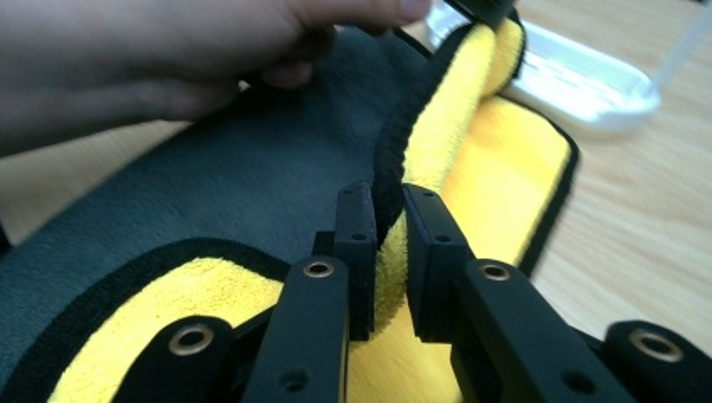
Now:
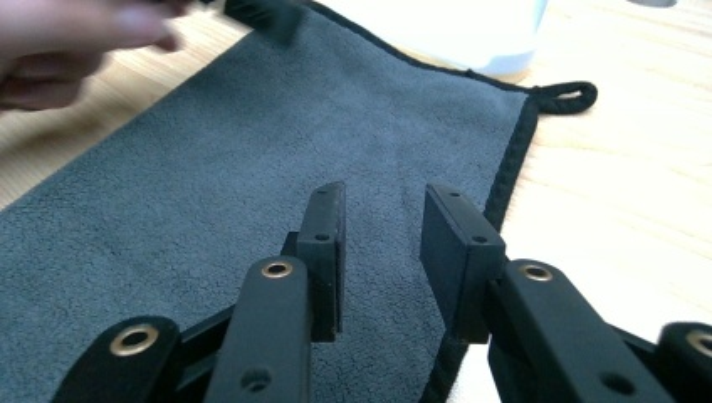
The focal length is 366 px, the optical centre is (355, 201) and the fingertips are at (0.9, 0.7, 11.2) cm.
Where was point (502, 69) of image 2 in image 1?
[613, 125]
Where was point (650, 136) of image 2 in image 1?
out of view
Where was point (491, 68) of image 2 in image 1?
[600, 122]
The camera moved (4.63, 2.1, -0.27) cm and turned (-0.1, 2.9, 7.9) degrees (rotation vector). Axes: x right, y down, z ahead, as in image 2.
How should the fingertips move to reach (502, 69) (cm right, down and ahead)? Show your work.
Same point in image 1: (613, 125)
Lens distortion: small
With the camera's turn undone = (613, 125) rotated by (0.1, -2.9, -7.9) degrees = (574, 94)
Disparity in x = 574 - 502 = 72 px
Pixels from centre = 574 - 355 = 219 px
Depth = (focal length * move right - pixels from centre * move ahead) / disparity = (366 * 4.63 - 219 * (-0.27)) / 72 = (1694.58 - (-59.13)) / 72 = 1753.71 / 72 = 24.4 cm
Right of the camera = (x - centre x) * depth / focal length = (502 - 355) * 24.4 / 366 = 9.8 cm
Down from the camera = (y - centre y) * depth / focal length = (69 - 201) * 24.4 / 366 = -8.8 cm
Offset = (right, down, depth) - fingertips = (9.8, -8.8, 24.4) - (0.9, 0.7, 11.2) = (8.9, -9.5, 13.2) cm
Between the fingers? no
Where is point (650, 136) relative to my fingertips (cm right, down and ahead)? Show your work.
Same point in image 1: out of view, so can't triangulate
Estimated depth: about 21.4 cm
Right of the camera: about 17.5 cm
Down from the camera: about -3.8 cm
Offset = (right, down, depth) - fingertips = (17.5, -3.8, 21.4) - (0.9, 0.7, 11.2) = (16.6, -4.5, 10.2) cm
Between the fingers? no
